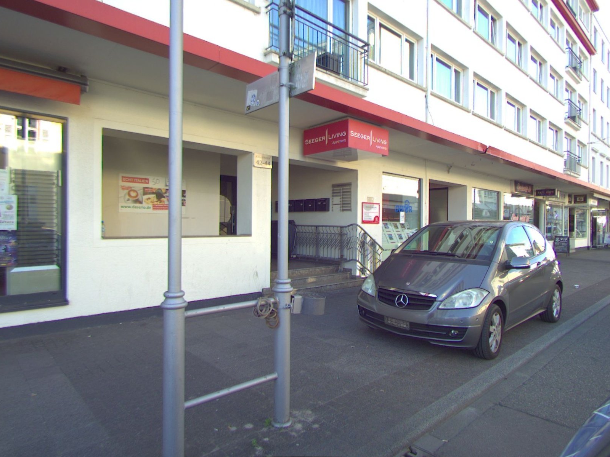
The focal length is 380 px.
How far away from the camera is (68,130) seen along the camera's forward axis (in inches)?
195

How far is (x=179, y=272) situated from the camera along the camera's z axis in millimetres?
6042

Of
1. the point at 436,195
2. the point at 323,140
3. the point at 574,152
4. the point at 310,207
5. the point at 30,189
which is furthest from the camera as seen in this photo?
the point at 574,152

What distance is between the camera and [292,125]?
2823 mm

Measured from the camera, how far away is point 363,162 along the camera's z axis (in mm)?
9121

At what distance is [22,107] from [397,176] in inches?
376

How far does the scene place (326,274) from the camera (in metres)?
8.61

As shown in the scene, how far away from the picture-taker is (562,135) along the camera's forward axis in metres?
21.2

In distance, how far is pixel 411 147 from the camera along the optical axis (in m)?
9.90

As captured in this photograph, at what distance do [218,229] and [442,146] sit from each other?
6.00 m

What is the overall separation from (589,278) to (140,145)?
1224cm

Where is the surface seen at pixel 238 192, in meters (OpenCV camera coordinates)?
(-1.28, -0.66, 7.26)

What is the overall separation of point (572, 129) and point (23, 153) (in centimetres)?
2617

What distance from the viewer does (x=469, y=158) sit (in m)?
11.5

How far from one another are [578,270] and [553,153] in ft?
30.2

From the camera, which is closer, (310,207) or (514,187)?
(310,207)

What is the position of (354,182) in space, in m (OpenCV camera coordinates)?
(1.19, -1.08, 9.11)

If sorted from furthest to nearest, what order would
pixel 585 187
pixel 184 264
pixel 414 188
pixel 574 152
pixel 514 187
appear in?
pixel 574 152 > pixel 585 187 > pixel 514 187 > pixel 414 188 > pixel 184 264

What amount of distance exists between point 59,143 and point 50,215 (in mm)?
941

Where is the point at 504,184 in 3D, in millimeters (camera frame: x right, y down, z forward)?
(7972, -1677, 15179)

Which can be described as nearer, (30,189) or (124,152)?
(30,189)

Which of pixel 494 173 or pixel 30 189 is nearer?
pixel 30 189

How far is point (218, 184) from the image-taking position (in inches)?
344
